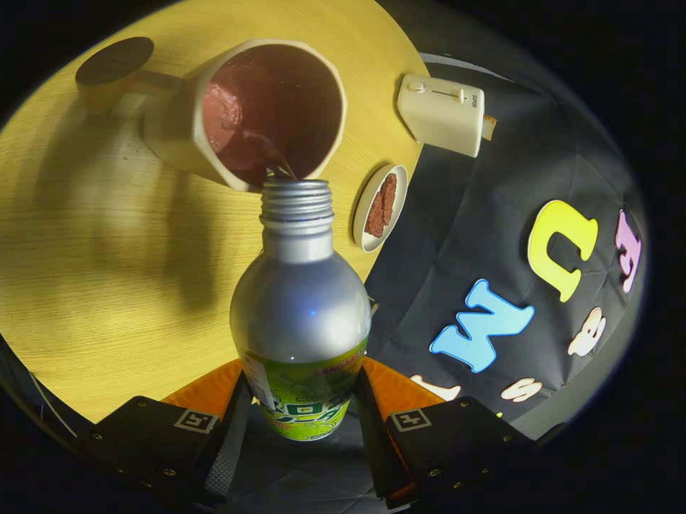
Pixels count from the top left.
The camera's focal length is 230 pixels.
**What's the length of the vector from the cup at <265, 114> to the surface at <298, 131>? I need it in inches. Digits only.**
1.5

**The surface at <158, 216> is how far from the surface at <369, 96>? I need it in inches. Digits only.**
13.0

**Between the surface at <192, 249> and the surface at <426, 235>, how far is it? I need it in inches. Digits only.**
25.5

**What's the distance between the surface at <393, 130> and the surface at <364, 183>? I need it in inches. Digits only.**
5.9

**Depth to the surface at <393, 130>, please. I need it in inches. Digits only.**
14.9

